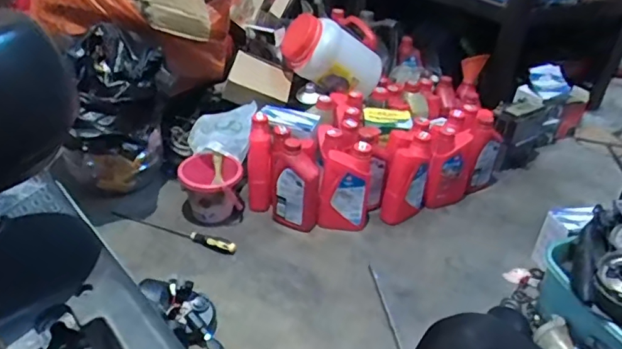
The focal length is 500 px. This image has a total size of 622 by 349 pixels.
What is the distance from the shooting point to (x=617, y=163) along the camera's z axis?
1773 mm

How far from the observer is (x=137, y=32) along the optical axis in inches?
53.28

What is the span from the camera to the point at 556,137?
187.1 cm

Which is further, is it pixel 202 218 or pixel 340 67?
pixel 340 67

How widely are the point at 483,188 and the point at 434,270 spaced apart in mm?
428

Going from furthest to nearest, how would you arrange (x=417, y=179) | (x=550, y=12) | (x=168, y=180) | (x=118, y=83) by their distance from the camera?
(x=550, y=12) > (x=168, y=180) > (x=417, y=179) > (x=118, y=83)

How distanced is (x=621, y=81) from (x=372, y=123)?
1.274 metres

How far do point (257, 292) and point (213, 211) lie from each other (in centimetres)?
27.2

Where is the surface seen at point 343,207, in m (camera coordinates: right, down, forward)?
(0.083, 0.083, 1.255)

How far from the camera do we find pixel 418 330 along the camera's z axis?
1026mm

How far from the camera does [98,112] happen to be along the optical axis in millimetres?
1123

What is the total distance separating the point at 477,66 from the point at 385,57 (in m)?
0.488

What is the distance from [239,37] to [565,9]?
3.730 ft

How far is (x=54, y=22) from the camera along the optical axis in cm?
137.7

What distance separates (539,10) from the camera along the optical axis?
66.54 inches

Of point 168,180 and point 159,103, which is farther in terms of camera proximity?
point 168,180

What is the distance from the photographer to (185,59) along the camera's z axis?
1479 millimetres

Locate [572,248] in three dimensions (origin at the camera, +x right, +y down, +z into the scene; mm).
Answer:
(551, 156, 1050)

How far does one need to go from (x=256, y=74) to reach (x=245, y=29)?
0.799 ft

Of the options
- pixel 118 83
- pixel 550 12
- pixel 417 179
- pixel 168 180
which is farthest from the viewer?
pixel 550 12

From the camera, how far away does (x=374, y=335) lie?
1.004 metres

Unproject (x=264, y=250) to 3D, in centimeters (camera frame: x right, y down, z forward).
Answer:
(-11.1, 18.2, 119.9)

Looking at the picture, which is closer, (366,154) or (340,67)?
(366,154)
